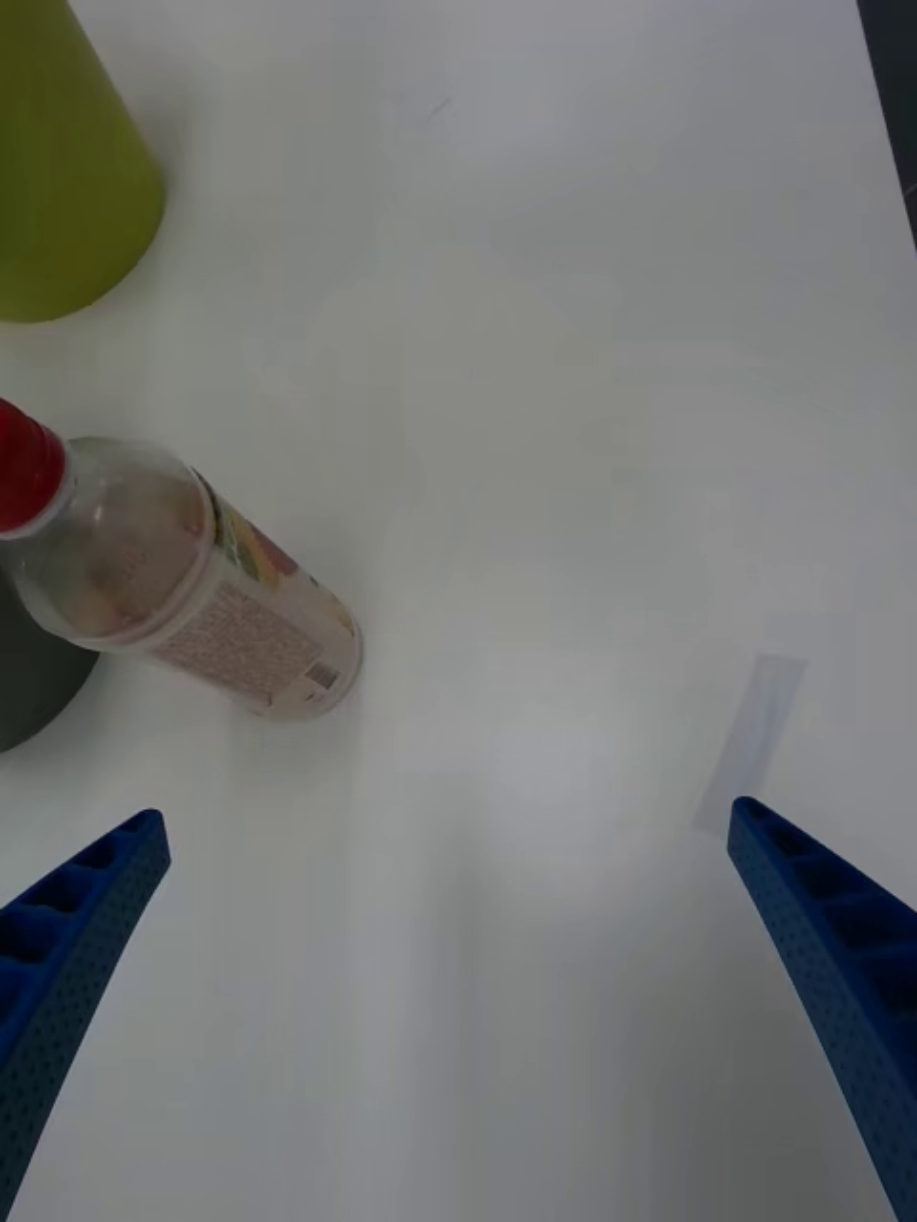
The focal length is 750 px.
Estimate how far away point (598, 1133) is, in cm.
28.7
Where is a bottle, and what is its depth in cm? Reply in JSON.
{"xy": [106, 545], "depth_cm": 20.8}
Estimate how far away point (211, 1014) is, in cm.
33.2
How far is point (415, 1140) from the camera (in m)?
0.300
